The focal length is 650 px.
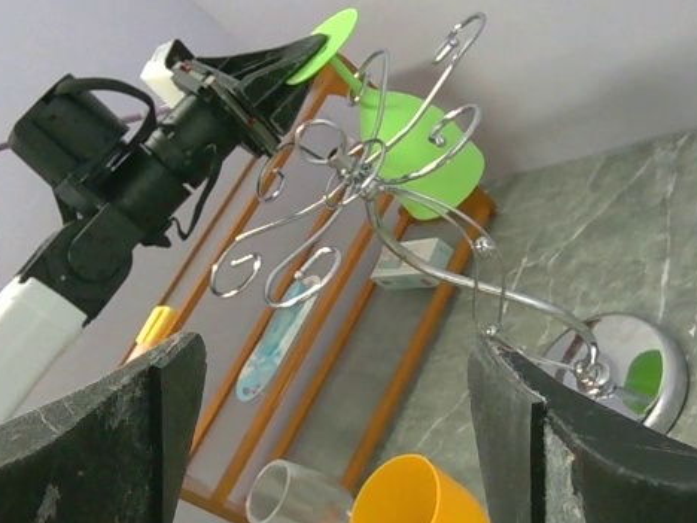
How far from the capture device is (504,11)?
26.55 inches

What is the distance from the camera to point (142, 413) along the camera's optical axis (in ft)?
0.36

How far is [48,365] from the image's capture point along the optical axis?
45.1 cm

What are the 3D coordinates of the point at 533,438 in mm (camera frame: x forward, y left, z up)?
(93, -27, -26)

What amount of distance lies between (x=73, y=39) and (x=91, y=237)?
1.441ft

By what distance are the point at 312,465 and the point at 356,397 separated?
0.336 ft

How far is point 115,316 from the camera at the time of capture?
2.538 feet

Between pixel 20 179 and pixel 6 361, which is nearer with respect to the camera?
pixel 6 361

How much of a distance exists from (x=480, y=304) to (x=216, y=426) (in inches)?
13.48

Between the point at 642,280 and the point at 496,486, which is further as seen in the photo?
the point at 642,280

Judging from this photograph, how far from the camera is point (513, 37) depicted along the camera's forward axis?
0.70 m

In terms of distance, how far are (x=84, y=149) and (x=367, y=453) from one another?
1.523ft

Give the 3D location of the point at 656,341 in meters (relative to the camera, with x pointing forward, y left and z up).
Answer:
(0.540, -0.261, -0.068)

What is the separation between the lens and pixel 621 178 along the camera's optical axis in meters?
0.72

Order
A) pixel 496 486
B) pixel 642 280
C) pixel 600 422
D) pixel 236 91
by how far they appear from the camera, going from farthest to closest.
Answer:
pixel 642 280, pixel 236 91, pixel 496 486, pixel 600 422

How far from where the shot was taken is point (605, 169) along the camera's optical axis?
747 millimetres

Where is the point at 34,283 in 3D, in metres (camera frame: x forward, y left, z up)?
(0.446, 0.215, -0.016)

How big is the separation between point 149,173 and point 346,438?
1.441 feet

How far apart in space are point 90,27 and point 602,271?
26.24 inches

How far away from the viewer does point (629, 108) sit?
2.298ft

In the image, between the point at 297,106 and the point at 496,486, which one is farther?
the point at 297,106

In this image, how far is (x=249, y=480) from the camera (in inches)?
32.34

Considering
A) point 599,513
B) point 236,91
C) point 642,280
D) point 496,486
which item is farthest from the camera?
point 642,280
